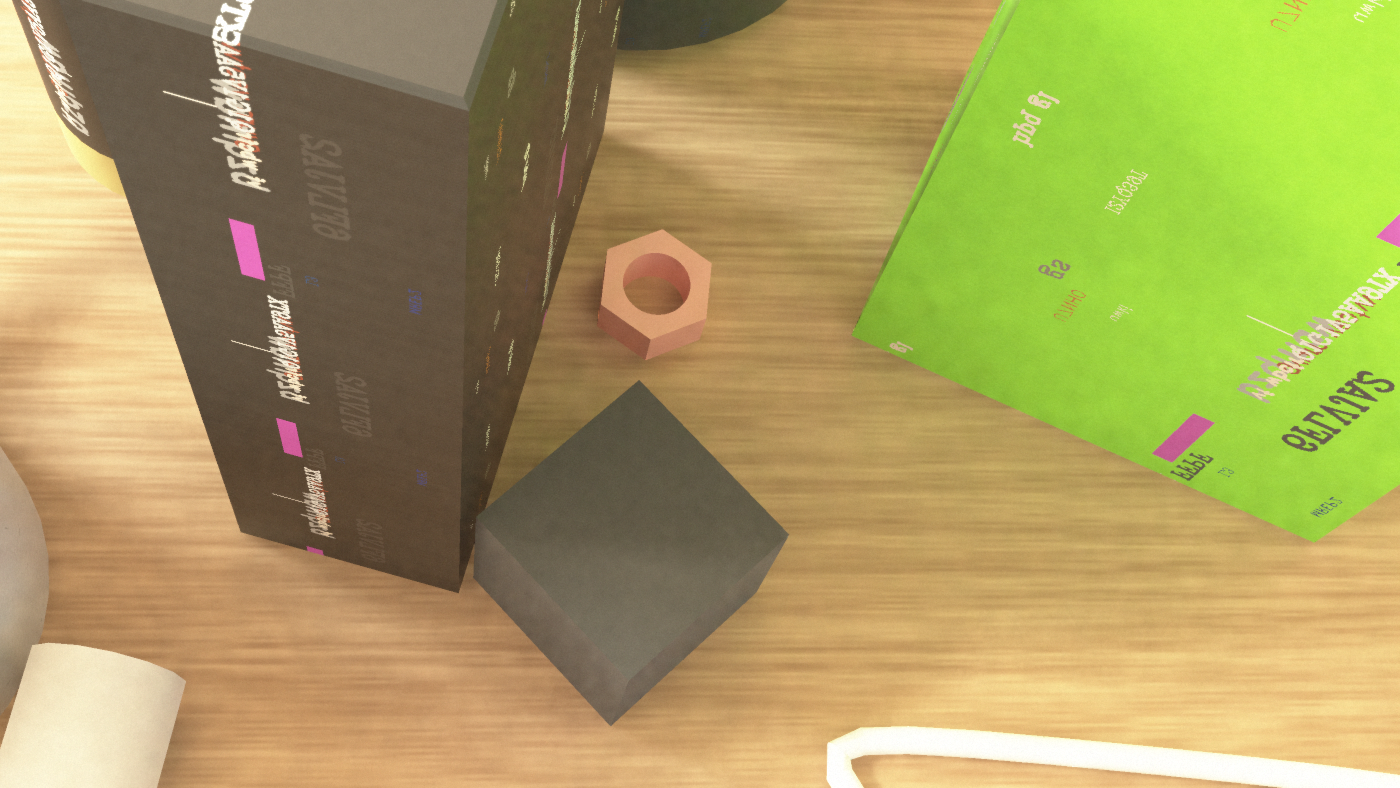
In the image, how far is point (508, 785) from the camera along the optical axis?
0.320m

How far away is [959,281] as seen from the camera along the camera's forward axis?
323 millimetres

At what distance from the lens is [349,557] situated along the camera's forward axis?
32.6 centimetres

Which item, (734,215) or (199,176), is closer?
(199,176)

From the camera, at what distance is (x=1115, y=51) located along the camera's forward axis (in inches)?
9.95

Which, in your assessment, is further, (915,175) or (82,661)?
(915,175)

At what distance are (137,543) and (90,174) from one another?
7.2 cm

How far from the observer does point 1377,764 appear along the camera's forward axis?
0.340 meters

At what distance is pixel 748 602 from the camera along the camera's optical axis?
33.6cm

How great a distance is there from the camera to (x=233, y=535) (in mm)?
329

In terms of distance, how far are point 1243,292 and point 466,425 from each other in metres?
0.121

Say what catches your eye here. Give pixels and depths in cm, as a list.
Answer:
- nut (667,266): 35.2 cm

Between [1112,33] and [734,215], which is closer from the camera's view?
[1112,33]

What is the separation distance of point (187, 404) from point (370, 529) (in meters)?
0.052

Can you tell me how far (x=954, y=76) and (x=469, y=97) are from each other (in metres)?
0.222

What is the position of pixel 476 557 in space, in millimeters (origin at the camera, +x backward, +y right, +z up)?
(-319, -37, -27)

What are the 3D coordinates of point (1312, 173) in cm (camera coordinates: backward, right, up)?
(-25.8, 8.3, 3.0)

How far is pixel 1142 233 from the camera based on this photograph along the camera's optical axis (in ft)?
0.943
